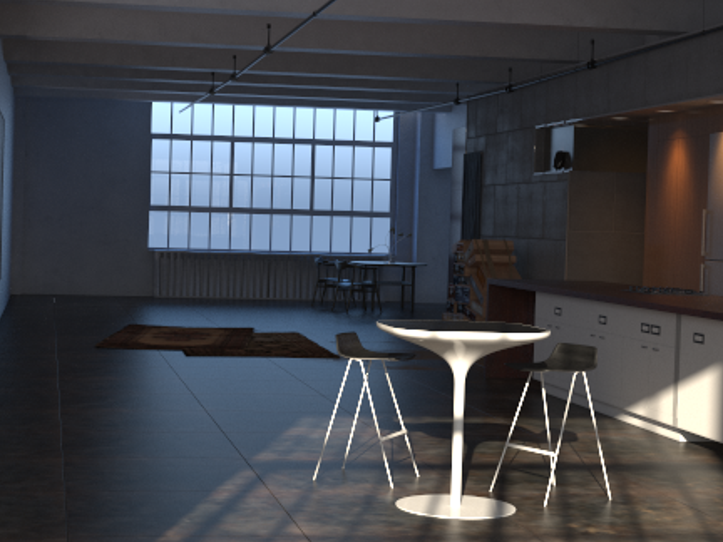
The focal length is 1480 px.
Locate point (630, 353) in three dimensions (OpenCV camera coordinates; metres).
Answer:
(2.01, 0.62, 11.29)

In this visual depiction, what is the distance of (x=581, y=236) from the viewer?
17.5 m

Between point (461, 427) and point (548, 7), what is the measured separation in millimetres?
7884

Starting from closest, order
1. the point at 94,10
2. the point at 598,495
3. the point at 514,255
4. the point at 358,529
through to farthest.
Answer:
the point at 358,529, the point at 598,495, the point at 94,10, the point at 514,255

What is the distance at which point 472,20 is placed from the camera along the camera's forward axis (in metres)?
14.6

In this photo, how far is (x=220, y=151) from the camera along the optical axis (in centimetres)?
2733

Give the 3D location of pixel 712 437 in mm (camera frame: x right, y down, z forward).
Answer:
(2300, 1096, 9912)

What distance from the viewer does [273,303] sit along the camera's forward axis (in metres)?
26.0

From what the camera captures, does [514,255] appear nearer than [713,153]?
No

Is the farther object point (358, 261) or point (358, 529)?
point (358, 261)

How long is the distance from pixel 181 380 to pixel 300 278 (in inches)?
557

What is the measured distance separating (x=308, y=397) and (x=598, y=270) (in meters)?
6.17

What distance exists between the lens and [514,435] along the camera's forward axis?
10.5 meters

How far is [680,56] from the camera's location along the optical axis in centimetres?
1447

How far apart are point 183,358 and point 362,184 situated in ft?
42.6

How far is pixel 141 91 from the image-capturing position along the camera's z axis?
23503 mm

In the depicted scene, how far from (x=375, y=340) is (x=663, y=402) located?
814 cm

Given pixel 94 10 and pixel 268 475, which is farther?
pixel 94 10

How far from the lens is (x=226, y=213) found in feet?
89.9

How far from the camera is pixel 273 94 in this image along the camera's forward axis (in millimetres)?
23789

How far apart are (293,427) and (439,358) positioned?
5.94 meters

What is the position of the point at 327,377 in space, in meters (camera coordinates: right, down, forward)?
(-0.33, 1.00, 13.99)

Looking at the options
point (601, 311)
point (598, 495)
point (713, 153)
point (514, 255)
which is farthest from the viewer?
point (514, 255)
